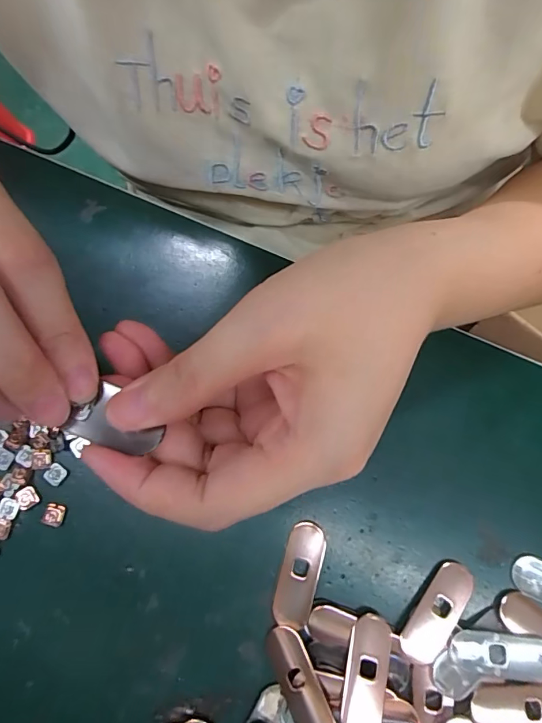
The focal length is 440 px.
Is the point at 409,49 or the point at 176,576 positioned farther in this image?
the point at 176,576

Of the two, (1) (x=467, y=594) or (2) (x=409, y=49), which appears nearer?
(2) (x=409, y=49)

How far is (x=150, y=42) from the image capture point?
20.4 centimetres

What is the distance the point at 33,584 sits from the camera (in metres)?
0.22

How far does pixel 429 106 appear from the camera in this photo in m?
0.18

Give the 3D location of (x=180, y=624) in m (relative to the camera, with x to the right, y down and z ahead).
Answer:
(-0.046, 0.132, 0.221)

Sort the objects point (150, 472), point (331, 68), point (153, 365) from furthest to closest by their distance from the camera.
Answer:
point (331, 68) → point (153, 365) → point (150, 472)

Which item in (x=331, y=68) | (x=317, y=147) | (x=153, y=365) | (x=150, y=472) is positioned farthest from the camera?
(x=317, y=147)

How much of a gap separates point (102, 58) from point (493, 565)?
12.24 inches

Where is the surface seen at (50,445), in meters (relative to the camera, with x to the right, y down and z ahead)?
(-0.120, 0.046, 0.239)

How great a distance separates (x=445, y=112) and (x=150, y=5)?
0.444 ft

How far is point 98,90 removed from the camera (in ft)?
0.75

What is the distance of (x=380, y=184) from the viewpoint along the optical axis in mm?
224

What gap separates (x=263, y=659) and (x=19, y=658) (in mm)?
121

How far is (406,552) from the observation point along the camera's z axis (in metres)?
0.23

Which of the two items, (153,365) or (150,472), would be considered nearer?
(150,472)

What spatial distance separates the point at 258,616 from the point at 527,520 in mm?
147

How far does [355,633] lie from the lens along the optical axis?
0.21 metres

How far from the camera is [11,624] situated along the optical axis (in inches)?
8.63

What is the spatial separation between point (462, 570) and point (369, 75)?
23.3 cm

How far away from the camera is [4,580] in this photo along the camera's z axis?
22.4cm

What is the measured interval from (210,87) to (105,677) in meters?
0.29

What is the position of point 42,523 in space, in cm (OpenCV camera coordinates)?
(-11.9, 8.4, 23.0)
